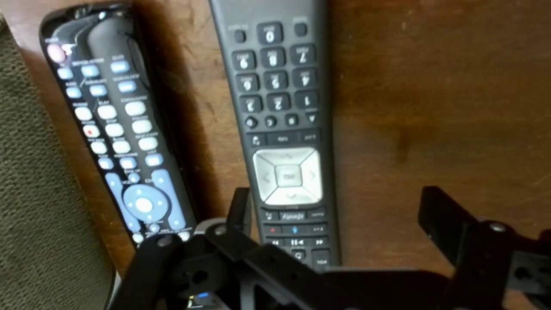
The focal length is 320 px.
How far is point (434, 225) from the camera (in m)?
0.147
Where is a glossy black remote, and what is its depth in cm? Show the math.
Pixel: (116, 116)
Endpoints: (83, 136), (162, 113)
Apparent size = sqrt((162 - 83)**2 + (136 - 113)**2) = 82 px
Real size ~ 4.4 cm
Depth = focal length * real size / apparent size = 320 * 4.4 / 82 = 17.2 cm
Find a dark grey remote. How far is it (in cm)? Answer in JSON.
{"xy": [288, 176], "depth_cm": 16.3}
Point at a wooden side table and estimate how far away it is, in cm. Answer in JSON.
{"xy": [430, 108], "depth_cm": 16.3}
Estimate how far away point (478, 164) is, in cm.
17.5
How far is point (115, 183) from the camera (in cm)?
17.9
